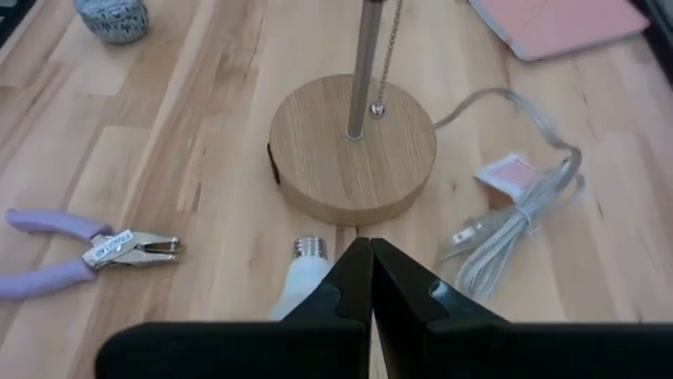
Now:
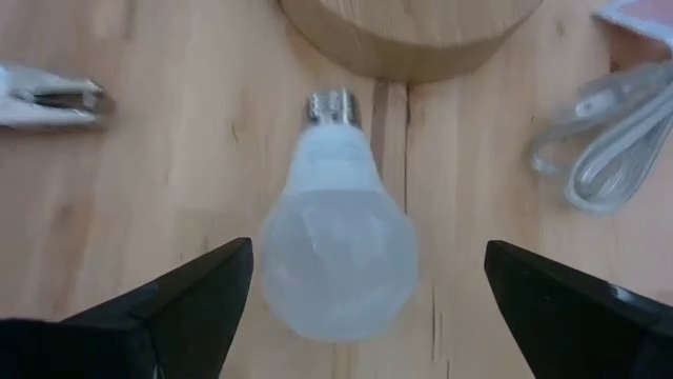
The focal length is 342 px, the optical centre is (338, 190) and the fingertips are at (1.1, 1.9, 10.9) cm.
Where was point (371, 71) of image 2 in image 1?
[333, 221]
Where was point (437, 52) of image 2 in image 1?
[366, 212]
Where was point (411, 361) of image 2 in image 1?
out of view
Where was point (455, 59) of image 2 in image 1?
[379, 214]
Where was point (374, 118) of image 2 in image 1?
[337, 248]
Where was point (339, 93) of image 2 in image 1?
[311, 238]
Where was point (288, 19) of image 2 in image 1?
[285, 195]
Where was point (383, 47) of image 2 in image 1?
[335, 211]
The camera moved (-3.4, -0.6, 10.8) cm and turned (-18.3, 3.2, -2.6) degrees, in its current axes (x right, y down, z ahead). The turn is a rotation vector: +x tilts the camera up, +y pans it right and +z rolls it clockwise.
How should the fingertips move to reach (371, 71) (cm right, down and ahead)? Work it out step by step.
Same point in image 1: (333, 221)
Lens distortion: small
Corrected for the turn = (333, 221) rotated by (18.3, -3.2, 2.6) degrees = (314, 110)
Parallax in x = 314 - 371 = -57 px
Pixels from centre = 314 - 338 = -24 px
Depth = (focal length * move right - pixels from centre * move ahead) / parallax = (342 * (-3.4) - (-24) * 10.8) / (-57) = (-1162.8 - (-259.2)) / (-57) = -903.6 / (-57) = 15.9 cm
Right of the camera = (x - centre x) * depth / focal length = (371 - 338) * 15.9 / 342 = 1.5 cm
Down from the camera = (y - centre y) * depth / focal length = (71 - 190) * 15.9 / 342 = -5.5 cm
From the fingertips = (right, down, depth) - fingertips = (1.5, -5.5, 15.9) - (1.1, 1.9, 10.9) = (0.4, -7.4, 5.0) cm
Between the fingers? no
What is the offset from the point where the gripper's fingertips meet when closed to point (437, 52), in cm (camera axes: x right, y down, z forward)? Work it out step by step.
Same point in image 1: (366, 212)
Lens distortion: small
Corrected for the turn = (366, 212) rotated by (18.3, -3.2, 2.6) degrees = (349, 102)
Parallax in x = 349 - 437 = -88 px
Pixels from centre = 349 - 338 = 11 px
Depth = (focal length * move right - pixels from centre * move ahead) / parallax = (342 * (-3.4) - 11 * 10.8) / (-88) = (-1162.8 - 118.8) / (-88) = -1281.6 / (-88) = 14.6 cm
Right of the camera = (x - centre x) * depth / focal length = (437 - 338) * 14.6 / 342 = 4.2 cm
Down from the camera = (y - centre y) * depth / focal length = (52 - 190) * 14.6 / 342 = -5.9 cm
From the fingertips = (right, down, depth) - fingertips = (4.2, -5.9, 14.6) - (1.1, 1.9, 10.9) = (3.1, -7.8, 3.7) cm
Between the fingers? no
